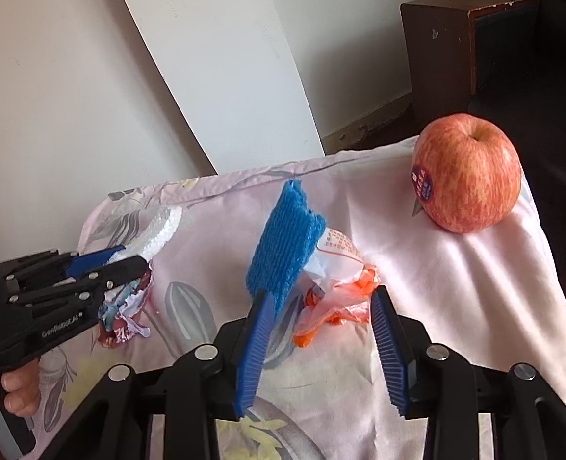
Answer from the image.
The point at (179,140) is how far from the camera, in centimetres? ~70.7 cm.
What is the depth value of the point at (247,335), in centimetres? ~9.2 cm.
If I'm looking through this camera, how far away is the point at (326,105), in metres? ~0.983 m.
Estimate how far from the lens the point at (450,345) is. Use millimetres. ~150 mm.
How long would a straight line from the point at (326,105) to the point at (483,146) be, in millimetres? ~917 mm.
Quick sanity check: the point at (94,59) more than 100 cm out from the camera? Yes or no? No.
